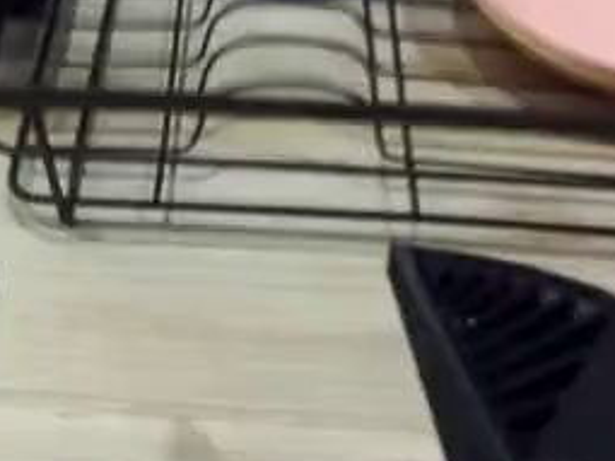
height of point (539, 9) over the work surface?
0.025 metres.

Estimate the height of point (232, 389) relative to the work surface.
0.000 metres.

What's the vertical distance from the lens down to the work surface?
0.318 metres.

